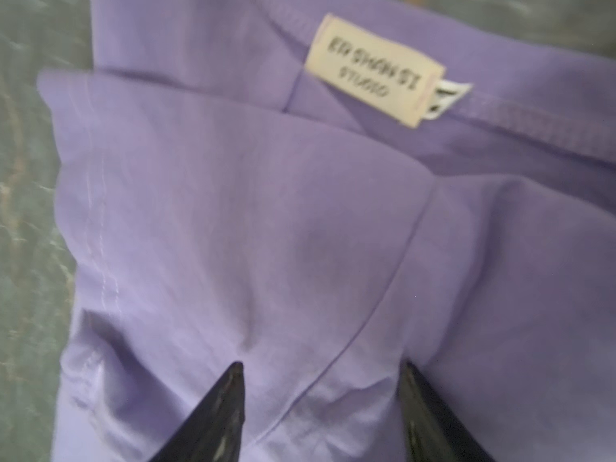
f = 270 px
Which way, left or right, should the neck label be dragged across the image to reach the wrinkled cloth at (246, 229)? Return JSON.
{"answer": "left"}

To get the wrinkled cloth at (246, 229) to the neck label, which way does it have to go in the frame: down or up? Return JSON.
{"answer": "up"}

